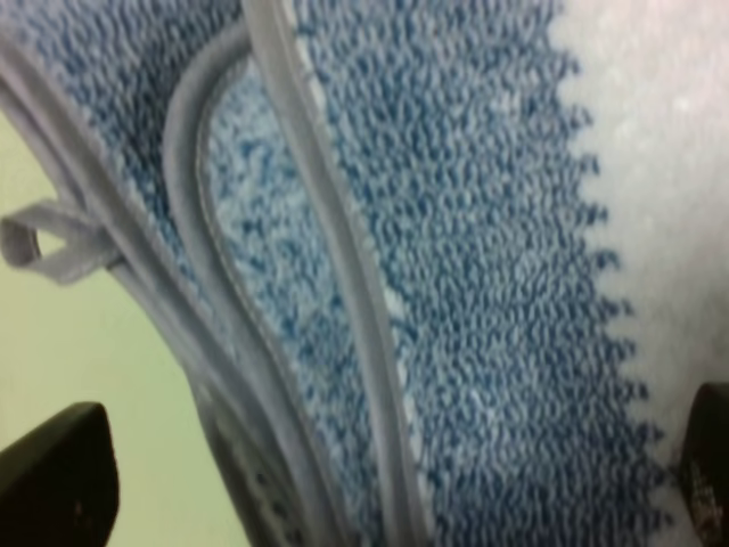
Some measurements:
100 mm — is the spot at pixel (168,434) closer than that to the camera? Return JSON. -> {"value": false}
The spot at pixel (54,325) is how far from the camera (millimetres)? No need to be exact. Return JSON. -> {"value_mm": 206}
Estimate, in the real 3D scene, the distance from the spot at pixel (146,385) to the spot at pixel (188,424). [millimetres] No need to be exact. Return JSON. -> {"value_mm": 17}
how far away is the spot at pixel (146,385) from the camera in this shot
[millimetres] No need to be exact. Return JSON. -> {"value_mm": 206}
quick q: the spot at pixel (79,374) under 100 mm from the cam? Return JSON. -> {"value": false}
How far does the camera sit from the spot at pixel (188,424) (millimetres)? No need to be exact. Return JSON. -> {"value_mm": 206}
